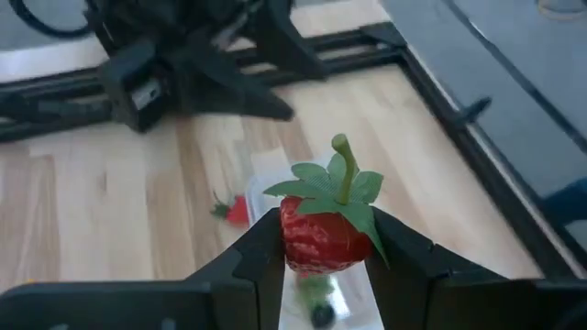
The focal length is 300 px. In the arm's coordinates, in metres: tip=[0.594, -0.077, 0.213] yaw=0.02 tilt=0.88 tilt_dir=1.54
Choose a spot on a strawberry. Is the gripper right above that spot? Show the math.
Strawberry: at (323, 233)
Where the gripper would land: (323, 217)
Gap right in the picture ~ -0.003 m
Gap up in the picture ~ -0.011 m
Picture right, in the arm's axes = (cos(yaw), sin(yaw)) = (cos(0.02), sin(0.02)) = (1.000, 0.020)
Picture up, in the arm's axes = (-sin(yaw), cos(yaw)) = (-0.020, 1.000)
Move = gap right * picture right + gap up * picture up = -0.003 * (1.000, 0.020) + (-0.011) * (-0.020, 1.000) = (-0.003, -0.011) m
Goal = tip + move = (0.594, -0.077) + (-0.003, -0.011) = (0.591, -0.088) m
Length of the move = sqrt((-0.003)**2 + (-0.011)**2) = 0.011 m
Lined up (within 0.02 m)? 0.011 < 0.02, so yes
